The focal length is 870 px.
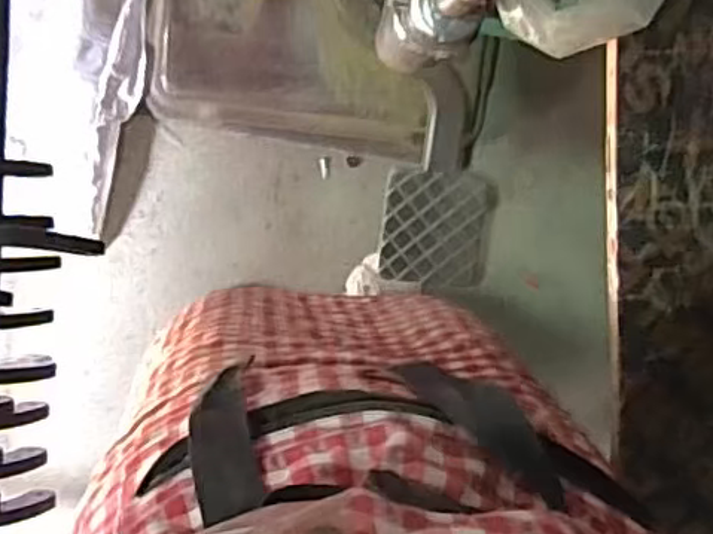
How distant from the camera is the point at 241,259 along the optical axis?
127.2cm

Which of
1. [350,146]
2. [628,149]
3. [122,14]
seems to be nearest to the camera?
[628,149]

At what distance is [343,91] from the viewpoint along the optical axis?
46.57 inches

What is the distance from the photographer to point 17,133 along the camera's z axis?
3.789ft

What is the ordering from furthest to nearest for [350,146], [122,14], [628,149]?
[350,146]
[122,14]
[628,149]

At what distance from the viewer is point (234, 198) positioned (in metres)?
1.267

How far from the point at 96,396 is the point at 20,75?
45.8 cm

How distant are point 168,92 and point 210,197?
15.7 cm

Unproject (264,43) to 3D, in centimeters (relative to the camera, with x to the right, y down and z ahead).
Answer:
(-12.2, -29.4, 115.8)

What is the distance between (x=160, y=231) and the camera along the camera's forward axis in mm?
1246

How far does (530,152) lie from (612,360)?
2.418ft

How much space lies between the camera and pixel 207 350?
0.647 meters

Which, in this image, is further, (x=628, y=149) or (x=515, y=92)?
(x=515, y=92)

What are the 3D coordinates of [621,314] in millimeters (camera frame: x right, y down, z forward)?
(175, 32, 582)

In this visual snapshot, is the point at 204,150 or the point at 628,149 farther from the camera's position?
the point at 204,150

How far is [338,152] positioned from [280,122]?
10.9 centimetres

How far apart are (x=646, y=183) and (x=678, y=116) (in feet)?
0.153

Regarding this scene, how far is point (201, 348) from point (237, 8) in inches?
24.70

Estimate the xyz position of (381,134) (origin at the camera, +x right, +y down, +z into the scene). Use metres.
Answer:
(0.034, -0.182, 1.211)

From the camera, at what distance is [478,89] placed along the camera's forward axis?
1272 millimetres

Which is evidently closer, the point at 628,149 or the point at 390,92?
the point at 628,149

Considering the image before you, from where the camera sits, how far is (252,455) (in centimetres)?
40.3

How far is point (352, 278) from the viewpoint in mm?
1275
